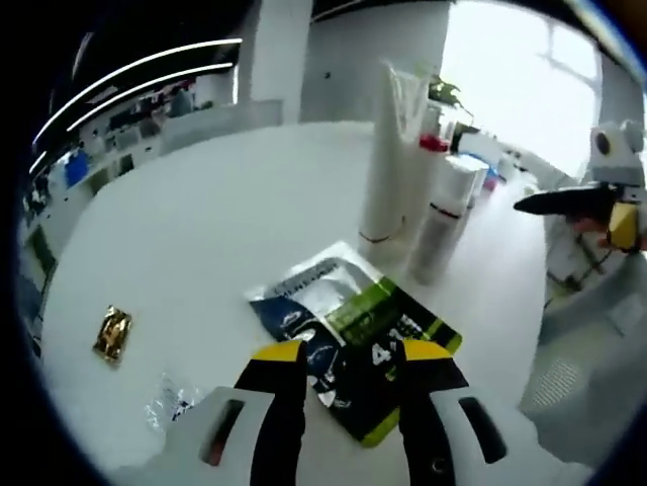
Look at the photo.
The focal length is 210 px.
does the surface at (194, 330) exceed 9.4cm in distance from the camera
Yes
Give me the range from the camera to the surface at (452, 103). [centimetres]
Roughly 66.6cm from the viewpoint.
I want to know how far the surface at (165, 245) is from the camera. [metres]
Approximately 0.210m.
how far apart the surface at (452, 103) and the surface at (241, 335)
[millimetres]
Straight line: 1012mm.
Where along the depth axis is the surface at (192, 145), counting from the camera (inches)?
The camera is 26.8in from the surface at (192, 145).
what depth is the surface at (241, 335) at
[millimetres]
Approximately 146mm.
